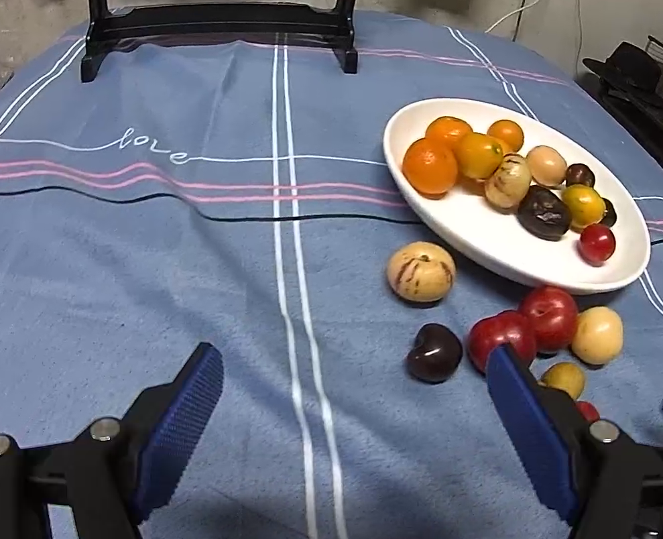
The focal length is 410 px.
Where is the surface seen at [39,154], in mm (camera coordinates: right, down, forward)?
(-256, -93, 283)

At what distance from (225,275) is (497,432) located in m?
0.175

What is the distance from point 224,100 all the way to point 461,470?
0.369 m

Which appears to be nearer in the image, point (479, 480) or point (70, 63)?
point (479, 480)

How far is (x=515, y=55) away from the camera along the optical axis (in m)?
0.589

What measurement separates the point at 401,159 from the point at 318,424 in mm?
215

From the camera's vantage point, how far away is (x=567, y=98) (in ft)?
1.649

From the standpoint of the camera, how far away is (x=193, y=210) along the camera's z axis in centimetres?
26.6

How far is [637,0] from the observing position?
3.031ft

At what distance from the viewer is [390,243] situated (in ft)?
0.920

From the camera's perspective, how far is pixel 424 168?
292mm

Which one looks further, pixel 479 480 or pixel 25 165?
pixel 25 165

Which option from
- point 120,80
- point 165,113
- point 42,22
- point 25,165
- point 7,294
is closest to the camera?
point 7,294

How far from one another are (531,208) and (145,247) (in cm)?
28.1

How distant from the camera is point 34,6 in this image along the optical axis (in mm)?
810

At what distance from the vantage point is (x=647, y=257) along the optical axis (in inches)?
10.26

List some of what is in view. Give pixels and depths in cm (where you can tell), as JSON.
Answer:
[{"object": "white oval plate", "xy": [495, 253]}, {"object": "black stand", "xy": [218, 12], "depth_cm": 44.6}, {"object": "dark plum", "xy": [434, 351], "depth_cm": 20.9}, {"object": "striped pale fruit", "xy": [418, 273], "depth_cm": 23.4}]

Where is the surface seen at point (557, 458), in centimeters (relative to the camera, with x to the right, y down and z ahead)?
(4.5, 4.0, 6.9)
